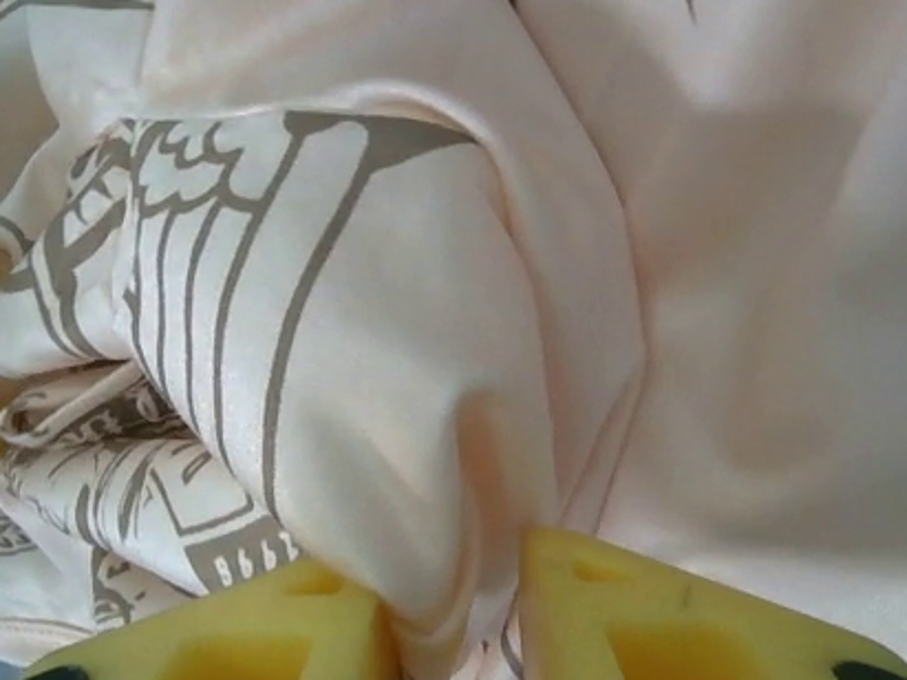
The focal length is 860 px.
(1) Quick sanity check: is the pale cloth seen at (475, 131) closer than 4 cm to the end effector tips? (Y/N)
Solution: N
